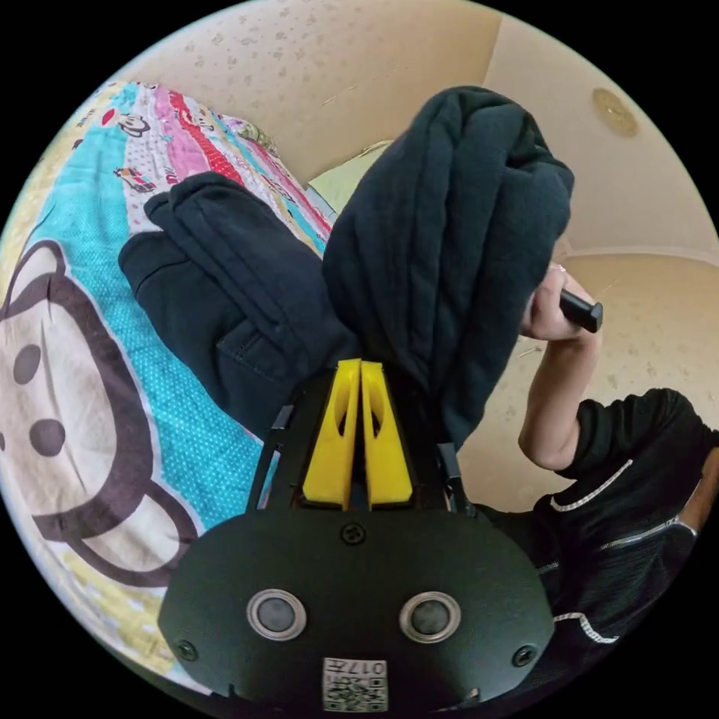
### What depth does the camera see the spot at pixel (437, 539) at? Roughly is fine. Reply in plain English.
From the lens, the spot at pixel (437, 539) is about 41 mm away.

### depth check: the spot at pixel (496, 424) beyond the spot at pixel (188, 414)?
Yes.

### depth check: the spot at pixel (493, 424) beyond the spot at pixel (331, 440)?
Yes.

### Estimate the real-world distance between the spot at pixel (493, 424) and the spot at pixel (496, 424). Roughly is fine. Reply in plain English.
The real-world distance between the spot at pixel (493, 424) and the spot at pixel (496, 424) is approximately 16 mm.

### Distance of the spot at pixel (409, 495) from the lens? Roughly is fine. Reply in plain English.
Along the camera's viewing axis, the spot at pixel (409, 495) is 59 mm out.

